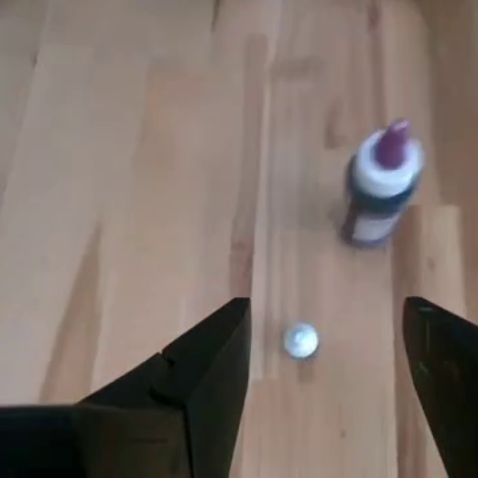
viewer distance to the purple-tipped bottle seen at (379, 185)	19.0 centimetres
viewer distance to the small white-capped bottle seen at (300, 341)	22.6 centimetres
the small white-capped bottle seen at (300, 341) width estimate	1.9 centimetres
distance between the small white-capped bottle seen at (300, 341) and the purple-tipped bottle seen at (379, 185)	9.2 centimetres
